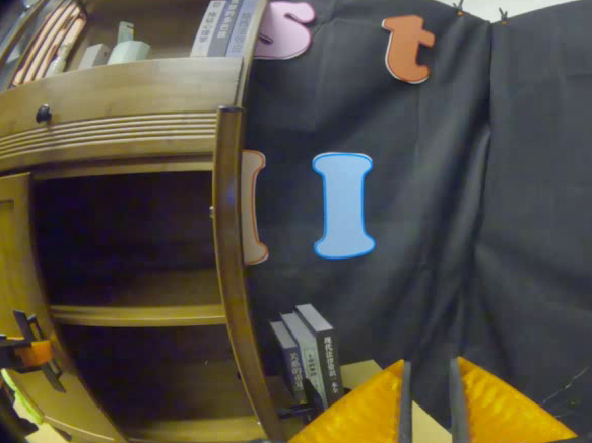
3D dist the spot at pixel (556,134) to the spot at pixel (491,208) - 0.30 meters
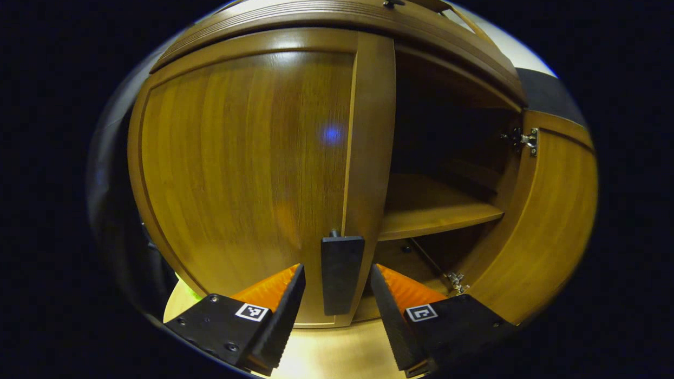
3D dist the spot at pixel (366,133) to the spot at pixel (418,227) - 0.12 meters
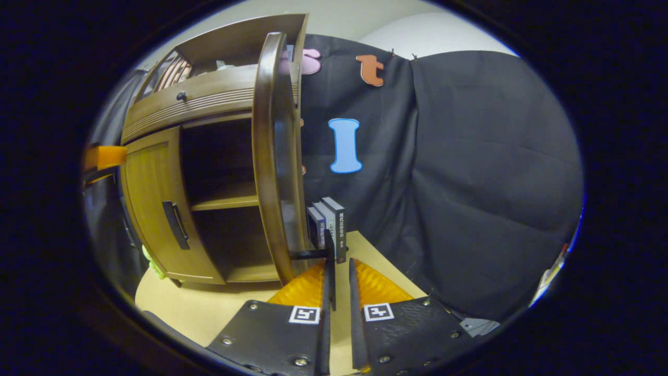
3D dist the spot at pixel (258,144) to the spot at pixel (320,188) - 0.65 meters
